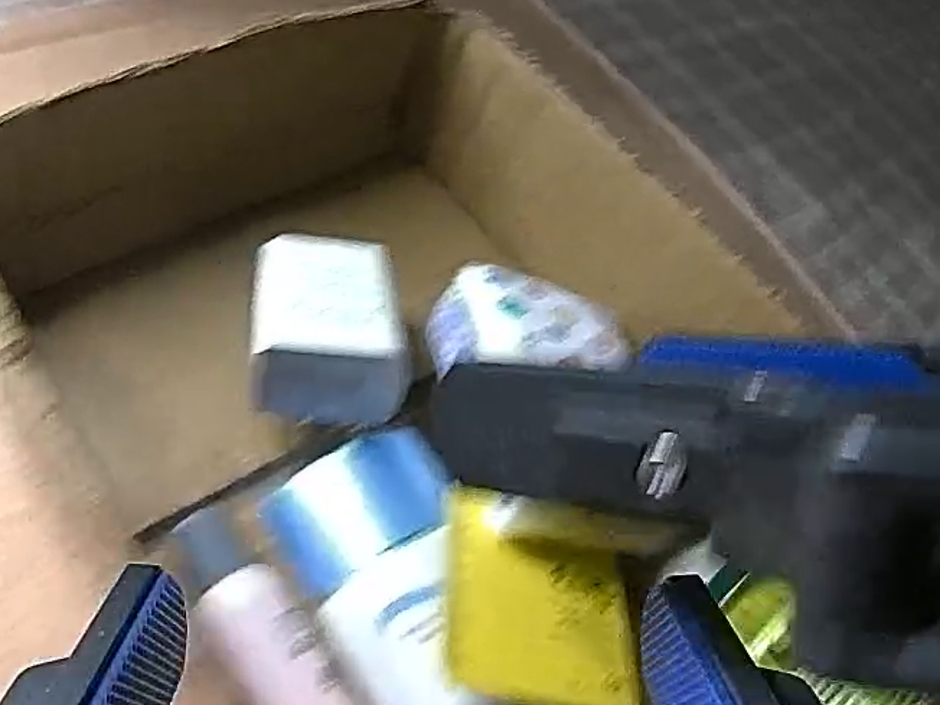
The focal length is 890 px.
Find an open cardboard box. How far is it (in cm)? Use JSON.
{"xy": [526, 116], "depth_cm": 26.0}
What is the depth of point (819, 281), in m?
0.34
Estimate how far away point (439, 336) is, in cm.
23.4
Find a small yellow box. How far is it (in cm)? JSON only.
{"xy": [538, 612], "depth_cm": 18.3}
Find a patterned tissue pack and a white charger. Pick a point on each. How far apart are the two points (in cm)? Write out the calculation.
Patterned tissue pack: pixel (526, 315), depth: about 22.3 cm
White charger: pixel (327, 315), depth: about 21.4 cm
Difference across the image: about 4.9 cm
Depth difference = 22.3 - 21.4 = 0.9 cm
Total distance = sqrt(difference across the image^2 + depth difference^2) = sqrt(4.9^2 + 0.9^2) = 5.0 cm
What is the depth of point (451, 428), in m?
0.11
